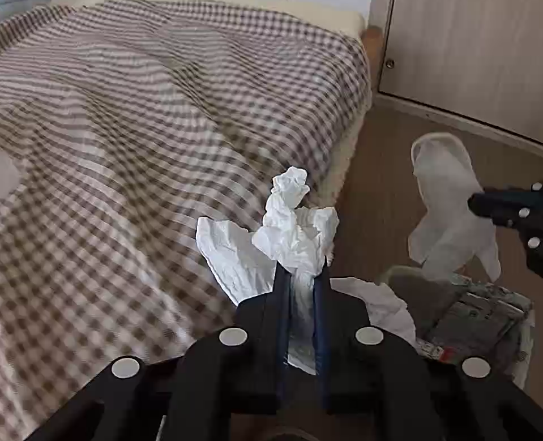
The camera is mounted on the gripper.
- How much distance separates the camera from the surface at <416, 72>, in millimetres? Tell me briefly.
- It's 1003 millimetres away.
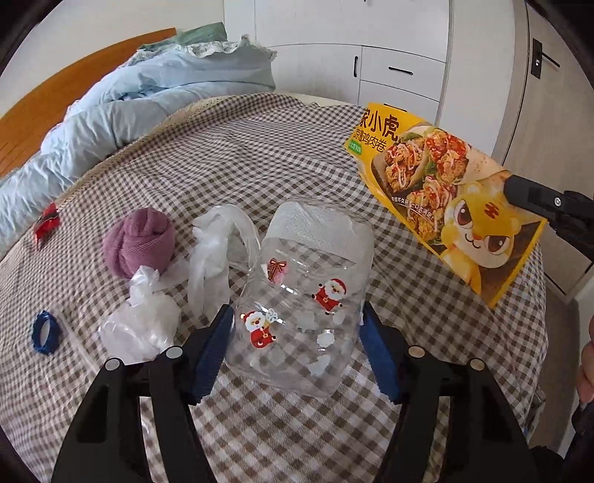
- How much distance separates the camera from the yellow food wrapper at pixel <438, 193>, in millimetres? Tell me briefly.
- It's 123 millimetres away.
